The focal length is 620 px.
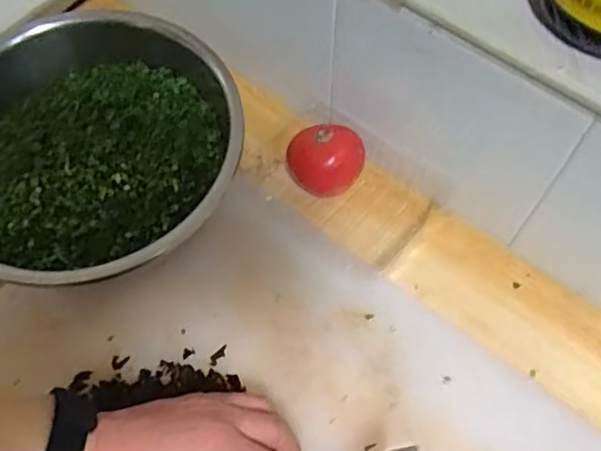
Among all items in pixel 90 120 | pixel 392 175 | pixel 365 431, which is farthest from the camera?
pixel 392 175

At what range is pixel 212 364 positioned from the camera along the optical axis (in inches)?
19.19

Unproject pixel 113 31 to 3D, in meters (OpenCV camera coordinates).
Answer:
(-0.163, -0.170, 0.538)

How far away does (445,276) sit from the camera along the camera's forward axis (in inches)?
20.78

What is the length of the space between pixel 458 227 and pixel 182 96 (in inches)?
10.63

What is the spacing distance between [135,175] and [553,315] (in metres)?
0.36

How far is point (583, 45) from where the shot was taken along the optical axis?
37.4 centimetres

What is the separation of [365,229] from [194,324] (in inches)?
6.62

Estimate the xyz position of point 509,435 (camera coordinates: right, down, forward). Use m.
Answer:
(0.157, 0.158, 0.461)

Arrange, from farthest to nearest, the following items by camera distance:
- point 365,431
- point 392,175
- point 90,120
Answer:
1. point 392,175
2. point 90,120
3. point 365,431

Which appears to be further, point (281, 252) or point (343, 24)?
point (281, 252)

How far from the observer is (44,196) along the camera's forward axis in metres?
0.48

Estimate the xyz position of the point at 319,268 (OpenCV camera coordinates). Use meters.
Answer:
(0.016, 0.036, 0.525)

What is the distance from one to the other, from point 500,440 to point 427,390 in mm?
63

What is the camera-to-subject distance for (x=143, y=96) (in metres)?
0.54

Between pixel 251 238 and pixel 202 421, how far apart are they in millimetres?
185

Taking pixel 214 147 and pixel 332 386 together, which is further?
pixel 214 147

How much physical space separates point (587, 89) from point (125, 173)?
342 mm

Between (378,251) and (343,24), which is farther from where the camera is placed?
(378,251)

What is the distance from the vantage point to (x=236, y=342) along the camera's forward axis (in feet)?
1.62

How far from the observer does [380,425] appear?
1.518 feet

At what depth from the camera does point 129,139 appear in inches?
20.15

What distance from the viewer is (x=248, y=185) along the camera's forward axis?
56.1cm
